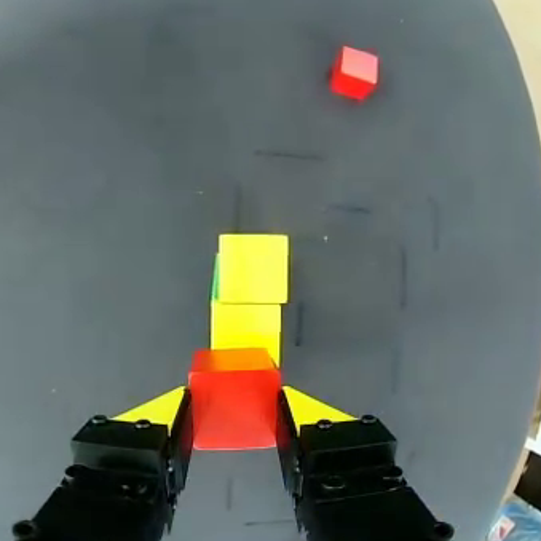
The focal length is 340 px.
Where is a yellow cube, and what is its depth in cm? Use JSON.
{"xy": [252, 260], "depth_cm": 14.5}
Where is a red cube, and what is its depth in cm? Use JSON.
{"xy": [355, 72], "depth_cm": 21.4}
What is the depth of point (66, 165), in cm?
22.7
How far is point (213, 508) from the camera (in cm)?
22.8
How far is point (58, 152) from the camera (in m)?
0.227
